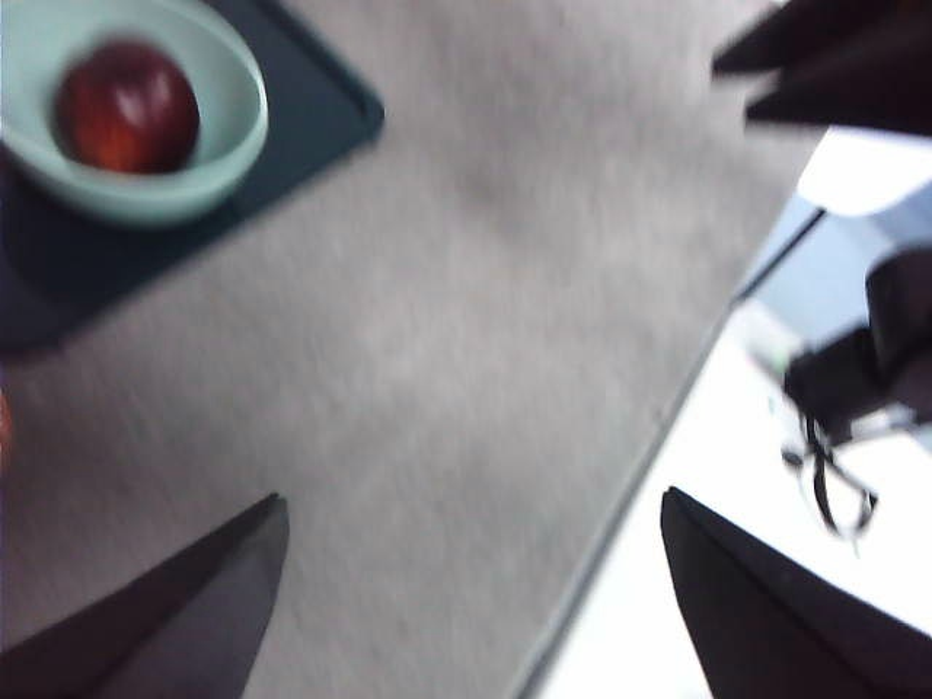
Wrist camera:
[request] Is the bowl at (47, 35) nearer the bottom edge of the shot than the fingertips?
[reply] No.
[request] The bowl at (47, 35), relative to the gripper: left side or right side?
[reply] To center on the bowl at (47, 35), the arm must translate left.
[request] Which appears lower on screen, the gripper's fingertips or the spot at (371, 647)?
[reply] In the picture, the spot at (371, 647) appears lower than the gripper's fingertips.
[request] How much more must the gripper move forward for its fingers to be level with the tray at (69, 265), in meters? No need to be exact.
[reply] The gripper's remaining advance to be level with the tray at (69, 265) is 0.20 m.
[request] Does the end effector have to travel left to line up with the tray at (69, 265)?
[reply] yes
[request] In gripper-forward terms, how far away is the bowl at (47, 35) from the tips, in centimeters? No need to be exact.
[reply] Ignoring sideways offset, the bowl at (47, 35) is ahead of the fingertips along the tool axis by 25 cm.
